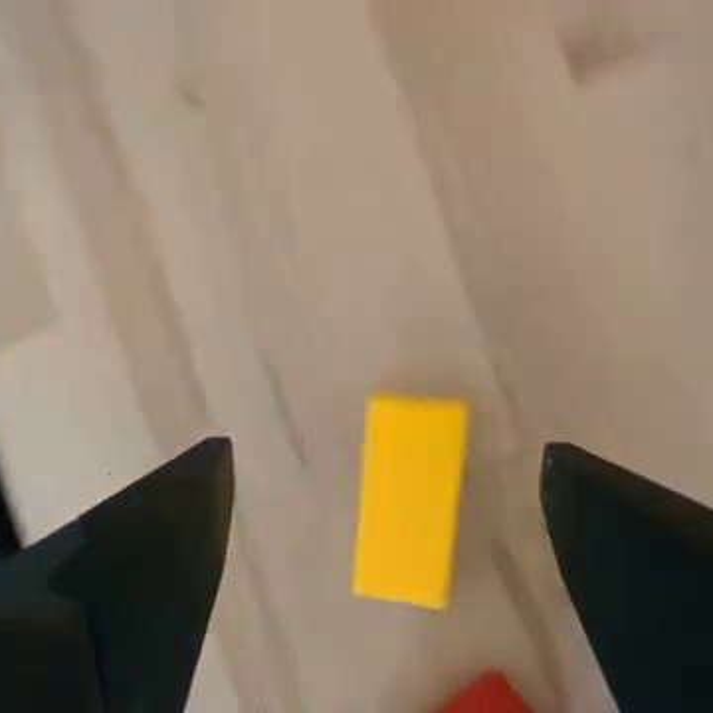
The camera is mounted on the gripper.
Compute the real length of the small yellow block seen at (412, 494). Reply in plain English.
close to 6.2 cm
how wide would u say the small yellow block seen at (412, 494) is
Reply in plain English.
Around 3.0 cm, I'd say.
